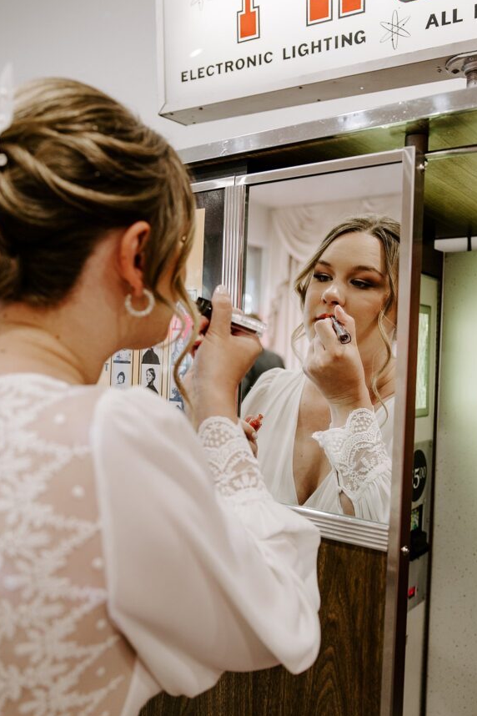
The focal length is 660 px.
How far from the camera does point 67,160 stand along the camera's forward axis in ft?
2.37

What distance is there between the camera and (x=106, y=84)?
291 centimetres

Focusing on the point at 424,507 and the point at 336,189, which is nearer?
the point at 336,189

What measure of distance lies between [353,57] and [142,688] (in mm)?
1269

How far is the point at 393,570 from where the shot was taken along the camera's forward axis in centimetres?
122

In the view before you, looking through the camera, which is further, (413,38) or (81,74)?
(81,74)

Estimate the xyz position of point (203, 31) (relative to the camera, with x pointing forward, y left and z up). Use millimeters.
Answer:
(1649, 86, 810)

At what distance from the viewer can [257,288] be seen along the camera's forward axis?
144cm

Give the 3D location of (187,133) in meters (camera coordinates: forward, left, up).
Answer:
(2.66, 0.21, 0.90)

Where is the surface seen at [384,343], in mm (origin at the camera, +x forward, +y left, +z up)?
(1263, -278, 28)

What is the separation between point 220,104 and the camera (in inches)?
64.9

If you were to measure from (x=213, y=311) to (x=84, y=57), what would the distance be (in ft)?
7.79

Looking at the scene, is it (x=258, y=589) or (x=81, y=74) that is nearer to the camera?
(x=258, y=589)

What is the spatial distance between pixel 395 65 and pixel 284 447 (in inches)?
32.7

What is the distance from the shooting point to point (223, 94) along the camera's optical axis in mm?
1632

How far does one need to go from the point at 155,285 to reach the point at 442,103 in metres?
0.64

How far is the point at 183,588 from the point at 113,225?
409 millimetres

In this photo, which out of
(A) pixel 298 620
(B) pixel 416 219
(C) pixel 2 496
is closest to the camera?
(C) pixel 2 496

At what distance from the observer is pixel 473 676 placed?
1.82m

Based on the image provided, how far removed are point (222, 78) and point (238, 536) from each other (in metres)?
1.25

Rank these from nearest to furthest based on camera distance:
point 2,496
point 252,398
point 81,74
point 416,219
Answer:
1. point 2,496
2. point 416,219
3. point 252,398
4. point 81,74

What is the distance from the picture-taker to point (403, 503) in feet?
3.98

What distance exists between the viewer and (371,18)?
1.39 m
